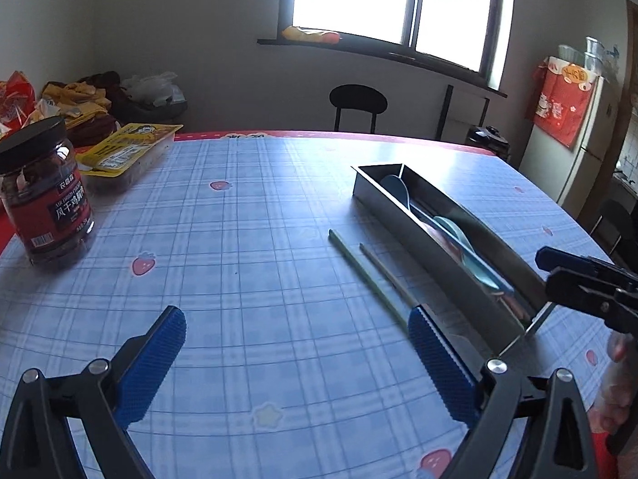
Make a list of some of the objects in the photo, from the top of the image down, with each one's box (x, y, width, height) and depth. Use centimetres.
white plastic bag: [122, 72, 63, 35], 81.9 cm
black chair: [329, 84, 59, 50], 104.6 cm
yellow food package: [76, 123, 107, 55], 31.4 cm
gray metal tray: [353, 164, 199, 191], 17.8 cm
blue spoon: [380, 175, 30, 35], 35.3 cm
green chopstick: [328, 229, 80, 103], 29.1 cm

